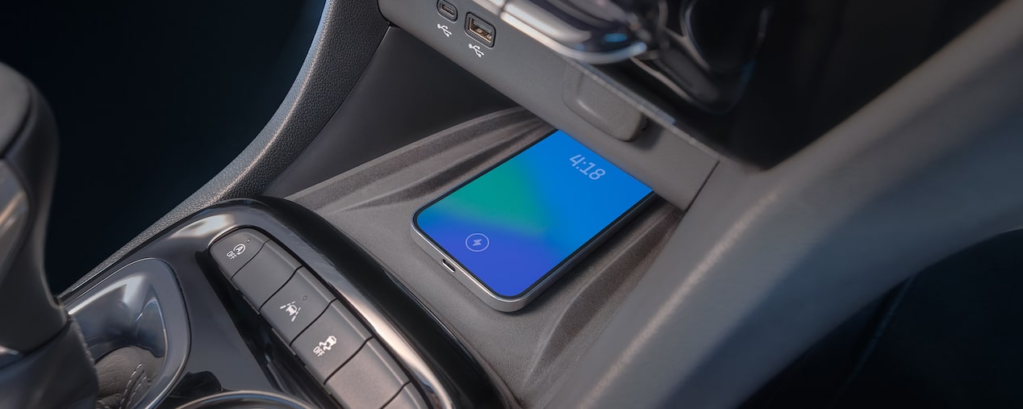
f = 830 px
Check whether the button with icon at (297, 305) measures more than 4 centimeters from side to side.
No
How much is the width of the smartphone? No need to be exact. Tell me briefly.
Around 6 centimeters, I'd say.
